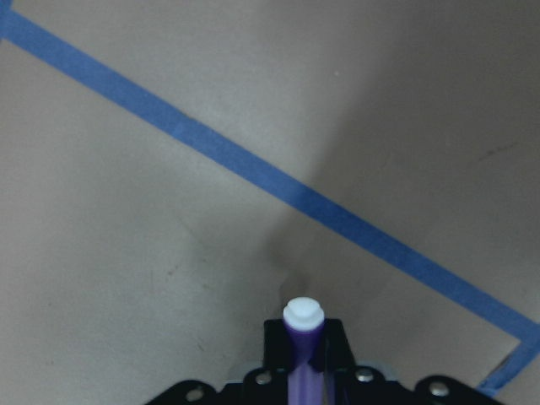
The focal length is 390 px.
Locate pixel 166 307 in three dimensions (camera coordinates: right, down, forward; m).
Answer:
(-0.045, 0.044, 0.167)

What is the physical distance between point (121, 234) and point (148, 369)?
0.07m

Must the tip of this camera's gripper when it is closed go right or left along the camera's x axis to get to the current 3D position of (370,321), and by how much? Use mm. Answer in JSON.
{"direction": "right", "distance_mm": 29}

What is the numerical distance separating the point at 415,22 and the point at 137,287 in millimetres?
144

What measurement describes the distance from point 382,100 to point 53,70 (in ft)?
0.38

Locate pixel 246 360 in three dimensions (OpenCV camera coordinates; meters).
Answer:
(-0.011, 0.070, 0.175)

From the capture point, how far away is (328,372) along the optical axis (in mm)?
118

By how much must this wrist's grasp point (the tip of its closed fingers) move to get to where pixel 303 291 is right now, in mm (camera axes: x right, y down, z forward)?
(0, -21, 1)

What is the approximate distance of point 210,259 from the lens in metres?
0.16

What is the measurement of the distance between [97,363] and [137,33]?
5.64 inches

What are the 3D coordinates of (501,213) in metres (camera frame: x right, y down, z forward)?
(0.086, 0.004, 0.146)

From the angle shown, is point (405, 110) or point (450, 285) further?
point (450, 285)

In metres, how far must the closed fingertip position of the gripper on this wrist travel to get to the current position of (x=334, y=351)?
0.04

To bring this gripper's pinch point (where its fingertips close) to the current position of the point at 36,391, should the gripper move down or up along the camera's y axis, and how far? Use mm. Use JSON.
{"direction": "down", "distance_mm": 32}

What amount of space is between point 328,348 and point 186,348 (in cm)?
7.3

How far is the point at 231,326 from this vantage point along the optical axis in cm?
16.9

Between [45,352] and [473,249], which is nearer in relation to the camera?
[473,249]

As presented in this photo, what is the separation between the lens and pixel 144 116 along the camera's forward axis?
140mm

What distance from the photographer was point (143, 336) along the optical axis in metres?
0.17

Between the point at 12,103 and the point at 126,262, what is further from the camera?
the point at 126,262

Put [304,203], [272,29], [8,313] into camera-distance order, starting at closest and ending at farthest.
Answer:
[272,29] < [304,203] < [8,313]

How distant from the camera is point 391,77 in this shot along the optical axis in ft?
0.43

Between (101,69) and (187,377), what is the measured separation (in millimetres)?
135

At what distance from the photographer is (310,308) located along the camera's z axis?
14.7 cm

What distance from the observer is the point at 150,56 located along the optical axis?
13.2 centimetres

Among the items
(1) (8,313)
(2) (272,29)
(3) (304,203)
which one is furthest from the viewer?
(1) (8,313)

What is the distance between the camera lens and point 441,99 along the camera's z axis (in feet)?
0.44
